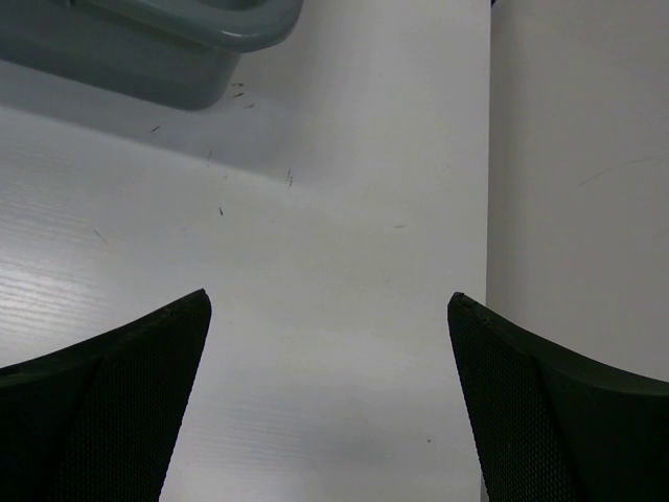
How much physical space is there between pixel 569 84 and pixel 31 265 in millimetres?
526

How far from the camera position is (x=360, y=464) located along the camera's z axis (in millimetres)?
339

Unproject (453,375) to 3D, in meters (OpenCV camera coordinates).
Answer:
(0.105, 0.123, 0.395)

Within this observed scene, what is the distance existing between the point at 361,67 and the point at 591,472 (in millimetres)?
429

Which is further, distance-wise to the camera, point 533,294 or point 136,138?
point 533,294

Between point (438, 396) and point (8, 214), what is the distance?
370mm

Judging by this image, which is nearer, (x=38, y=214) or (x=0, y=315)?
(x=0, y=315)

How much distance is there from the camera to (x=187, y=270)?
315mm

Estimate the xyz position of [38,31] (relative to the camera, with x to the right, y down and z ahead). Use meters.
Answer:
(-0.212, -0.150, 0.282)

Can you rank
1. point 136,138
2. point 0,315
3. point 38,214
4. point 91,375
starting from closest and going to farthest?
point 91,375 < point 0,315 < point 38,214 < point 136,138

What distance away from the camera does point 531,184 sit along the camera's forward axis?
0.455m

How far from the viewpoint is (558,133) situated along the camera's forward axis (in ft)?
1.446

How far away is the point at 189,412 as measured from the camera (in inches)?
11.59

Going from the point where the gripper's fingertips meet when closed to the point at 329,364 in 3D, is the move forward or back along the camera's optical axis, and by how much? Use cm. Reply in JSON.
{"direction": "forward", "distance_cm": 19.7}

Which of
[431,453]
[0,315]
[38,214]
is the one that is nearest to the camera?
[0,315]

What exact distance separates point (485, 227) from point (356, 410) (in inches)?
9.44

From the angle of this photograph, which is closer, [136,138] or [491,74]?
[136,138]

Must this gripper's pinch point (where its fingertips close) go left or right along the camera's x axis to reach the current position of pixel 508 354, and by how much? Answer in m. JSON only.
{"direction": "right", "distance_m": 0.043}

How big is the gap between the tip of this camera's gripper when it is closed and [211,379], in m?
0.198

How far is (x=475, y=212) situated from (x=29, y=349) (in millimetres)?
408

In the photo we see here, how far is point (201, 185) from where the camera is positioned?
0.333 meters

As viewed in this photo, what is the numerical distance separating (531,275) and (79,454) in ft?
1.375

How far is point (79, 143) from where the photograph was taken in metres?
0.302

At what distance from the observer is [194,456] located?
11.41 inches

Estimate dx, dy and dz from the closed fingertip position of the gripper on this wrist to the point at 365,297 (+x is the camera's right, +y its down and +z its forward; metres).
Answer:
(0.025, 0.026, 0.225)

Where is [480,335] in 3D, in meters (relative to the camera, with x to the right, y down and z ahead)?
(0.037, 0.024, 0.112)

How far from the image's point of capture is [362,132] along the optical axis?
0.412 meters
